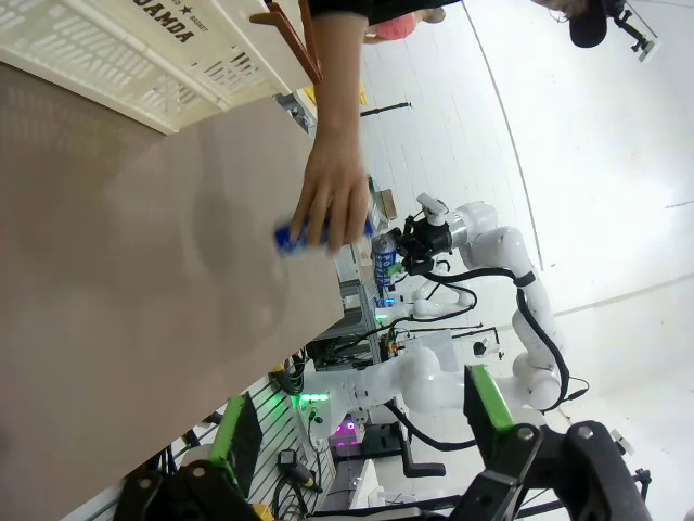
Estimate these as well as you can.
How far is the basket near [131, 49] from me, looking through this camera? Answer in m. about 0.254 metres
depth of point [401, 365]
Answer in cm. about 101.7 centimetres
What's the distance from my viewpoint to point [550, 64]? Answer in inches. about 145.4 inches
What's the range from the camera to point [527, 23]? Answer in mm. about 3696 millimetres
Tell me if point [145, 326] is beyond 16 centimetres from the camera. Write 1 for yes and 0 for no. 1
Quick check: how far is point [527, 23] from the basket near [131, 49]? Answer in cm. about 495.0 centimetres
